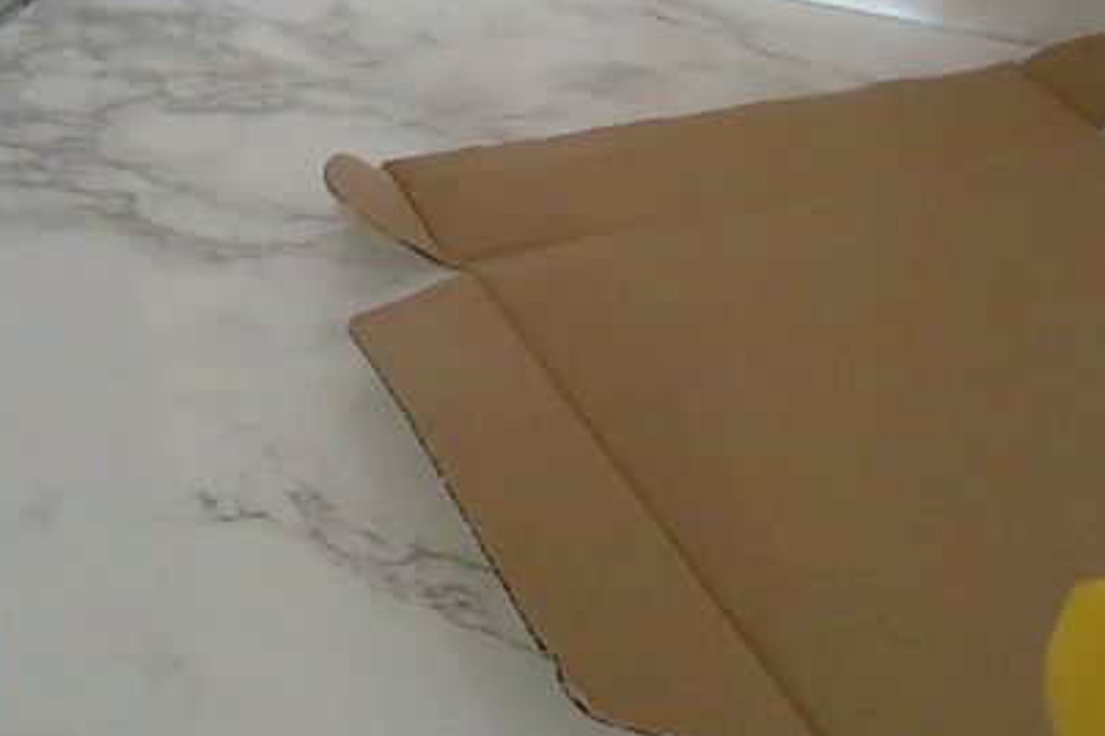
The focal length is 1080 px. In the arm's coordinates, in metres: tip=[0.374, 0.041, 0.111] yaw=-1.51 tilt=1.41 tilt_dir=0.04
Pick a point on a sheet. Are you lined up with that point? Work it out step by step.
Sheet: pixel (913, 385)
Going straight down, the gripper lands: below the picture
Offset right in the picture ≈ 0.119 m
Offset up in the picture ≈ 0.153 m
Picture right, in the arm's axes = (cos(yaw), sin(yaw)) = (cos(-1.51), sin(-1.51)) = (0.061, -0.998)
Picture up, in the arm's axes = (-sin(yaw), cos(yaw)) = (0.998, 0.061)
Move = offset right * picture right + offset up * picture up = 0.119 * (0.061, -0.998) + 0.153 * (0.998, 0.061) = (0.160, -0.109) m
Target = tip + move = (0.374, 0.041) + (0.160, -0.109) = (0.534, -0.068) m
Distance to move = sqrt(0.160^2 + (-0.109)^2) = 0.194 m
Lined up (within 0.02 m)? 0.194 >= 0.02, so no
